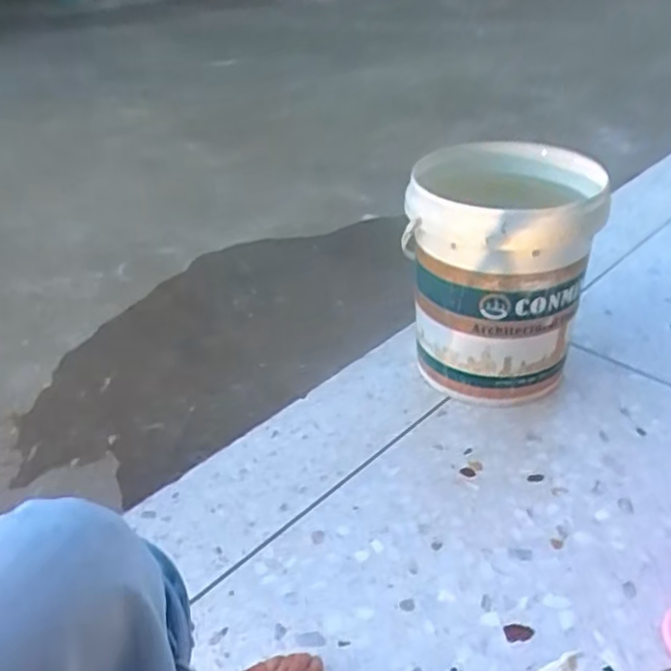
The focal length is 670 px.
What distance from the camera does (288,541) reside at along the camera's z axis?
93.6 cm

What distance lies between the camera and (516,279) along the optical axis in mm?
983

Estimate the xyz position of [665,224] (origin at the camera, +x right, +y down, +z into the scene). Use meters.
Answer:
(0.832, -0.281, 1.678)

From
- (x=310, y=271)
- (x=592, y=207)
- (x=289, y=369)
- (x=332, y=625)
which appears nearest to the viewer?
(x=332, y=625)

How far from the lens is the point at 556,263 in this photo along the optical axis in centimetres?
98.2

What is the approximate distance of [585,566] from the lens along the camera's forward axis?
873 mm

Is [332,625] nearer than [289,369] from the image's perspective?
Yes

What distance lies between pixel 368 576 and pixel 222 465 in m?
0.31

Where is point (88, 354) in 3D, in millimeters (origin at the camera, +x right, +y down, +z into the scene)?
(-556, 42, 1496)

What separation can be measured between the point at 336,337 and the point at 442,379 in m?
0.39

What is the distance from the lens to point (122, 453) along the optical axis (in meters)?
1.21

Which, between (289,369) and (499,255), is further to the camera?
(289,369)

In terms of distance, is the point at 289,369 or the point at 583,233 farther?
the point at 289,369

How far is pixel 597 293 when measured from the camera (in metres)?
1.40

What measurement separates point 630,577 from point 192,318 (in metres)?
1.04

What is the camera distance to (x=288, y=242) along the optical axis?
6.469 feet

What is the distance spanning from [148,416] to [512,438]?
0.69m

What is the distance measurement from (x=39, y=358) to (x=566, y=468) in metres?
1.12

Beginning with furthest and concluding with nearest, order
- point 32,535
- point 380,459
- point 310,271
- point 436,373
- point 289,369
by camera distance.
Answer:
point 310,271, point 289,369, point 436,373, point 380,459, point 32,535

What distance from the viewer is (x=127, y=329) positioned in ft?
4.96

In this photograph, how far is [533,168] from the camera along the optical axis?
42.57 inches

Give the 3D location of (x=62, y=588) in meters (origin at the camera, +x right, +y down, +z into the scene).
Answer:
(-0.136, 0.126, 0.331)

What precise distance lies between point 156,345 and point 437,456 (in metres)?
0.73
